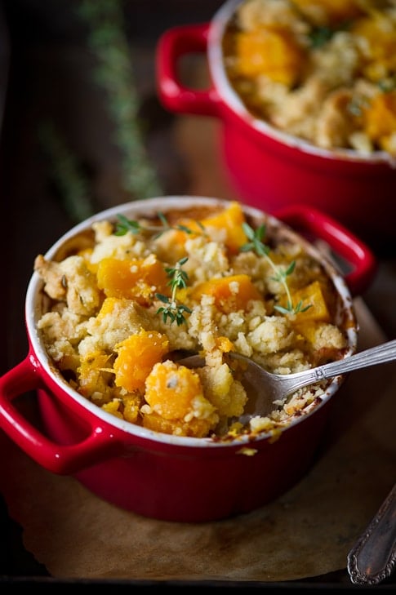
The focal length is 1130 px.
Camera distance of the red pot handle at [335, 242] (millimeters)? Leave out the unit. 398
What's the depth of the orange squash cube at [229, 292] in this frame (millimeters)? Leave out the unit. 354
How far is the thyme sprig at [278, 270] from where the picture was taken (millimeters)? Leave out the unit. 367
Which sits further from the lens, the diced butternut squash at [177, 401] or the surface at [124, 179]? surface at [124, 179]
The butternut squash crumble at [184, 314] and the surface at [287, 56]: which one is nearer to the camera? butternut squash crumble at [184, 314]
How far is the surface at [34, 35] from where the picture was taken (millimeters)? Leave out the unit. 521
